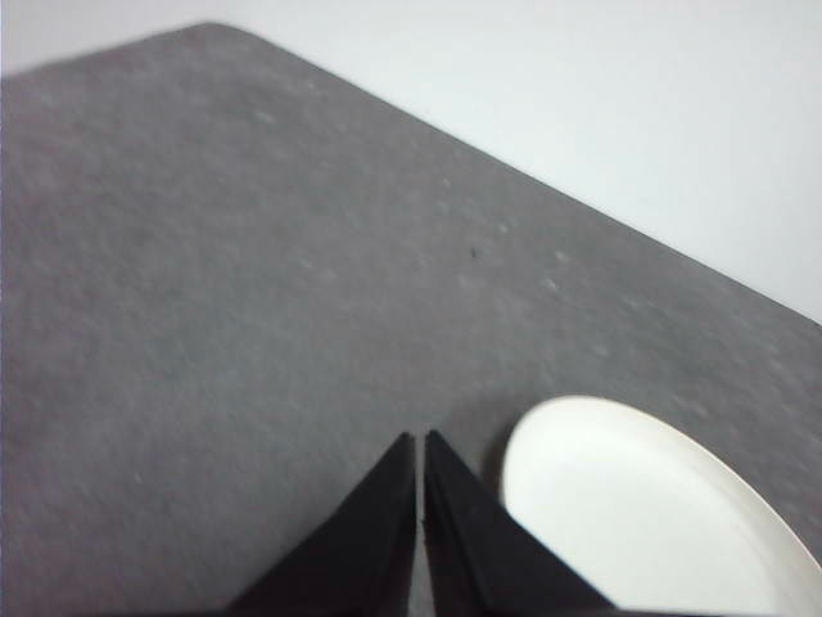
From the current fingertip position, the white plate at pixel <644, 513> is reached by moving 0.123 metres right, 0.148 metres down and 0.159 metres forward.
